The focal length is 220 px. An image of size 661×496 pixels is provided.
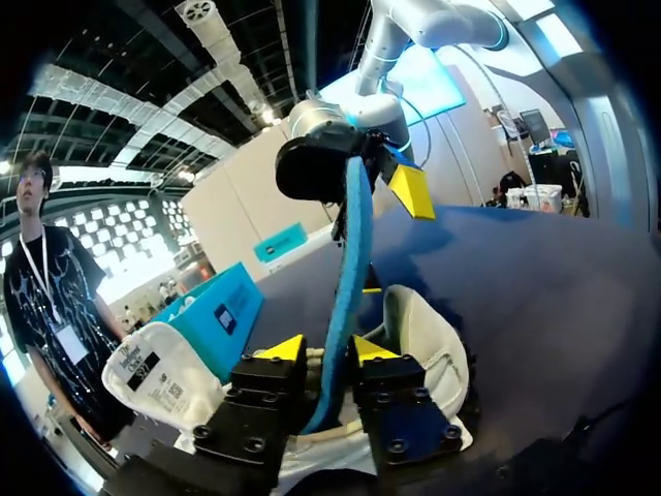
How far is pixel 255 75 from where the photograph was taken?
178.04 inches

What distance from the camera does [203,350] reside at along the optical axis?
28.8cm

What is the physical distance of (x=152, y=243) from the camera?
6129 mm

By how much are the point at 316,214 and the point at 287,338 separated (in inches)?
74.35

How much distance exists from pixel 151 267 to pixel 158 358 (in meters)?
8.538

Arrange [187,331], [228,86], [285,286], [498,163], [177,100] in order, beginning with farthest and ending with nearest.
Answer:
[228,86], [177,100], [498,163], [285,286], [187,331]

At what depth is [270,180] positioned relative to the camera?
2.104 m

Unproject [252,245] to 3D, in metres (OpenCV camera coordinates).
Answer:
(-0.842, -0.086, 2.321)

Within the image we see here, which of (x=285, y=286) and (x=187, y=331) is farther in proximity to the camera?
(x=285, y=286)

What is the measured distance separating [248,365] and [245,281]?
1.783ft

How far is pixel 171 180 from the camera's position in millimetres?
6558

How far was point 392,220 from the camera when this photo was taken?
0.774 m

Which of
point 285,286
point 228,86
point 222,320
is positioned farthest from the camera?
point 228,86

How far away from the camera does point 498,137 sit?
72.94 inches

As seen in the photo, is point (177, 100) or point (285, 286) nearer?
point (285, 286)

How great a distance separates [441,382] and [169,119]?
7.057 m

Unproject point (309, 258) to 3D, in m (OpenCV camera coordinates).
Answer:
(-0.075, 0.022, 0.853)

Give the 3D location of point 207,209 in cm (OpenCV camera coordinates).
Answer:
(-141.7, -51.2, 223.4)

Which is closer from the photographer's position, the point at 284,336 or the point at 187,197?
the point at 284,336

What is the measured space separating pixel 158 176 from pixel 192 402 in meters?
8.962

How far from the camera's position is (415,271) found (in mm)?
362

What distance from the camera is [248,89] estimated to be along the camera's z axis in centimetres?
456.2

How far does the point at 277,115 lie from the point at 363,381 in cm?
807.3
